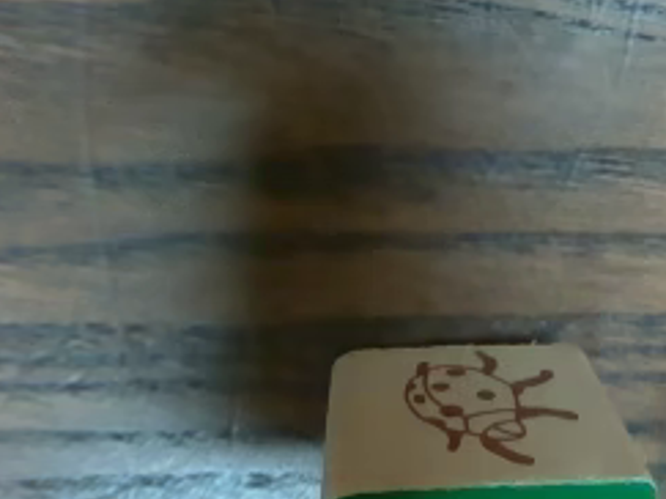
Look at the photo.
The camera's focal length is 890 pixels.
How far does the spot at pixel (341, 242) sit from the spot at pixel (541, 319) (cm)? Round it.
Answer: 3 cm.
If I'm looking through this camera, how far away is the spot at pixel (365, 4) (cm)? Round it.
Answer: 10 cm.
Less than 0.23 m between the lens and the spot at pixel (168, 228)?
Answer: Yes.
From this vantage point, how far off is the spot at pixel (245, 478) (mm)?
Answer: 118 mm.
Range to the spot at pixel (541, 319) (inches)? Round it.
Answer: 4 in.
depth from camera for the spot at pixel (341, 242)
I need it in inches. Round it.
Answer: 4 in.
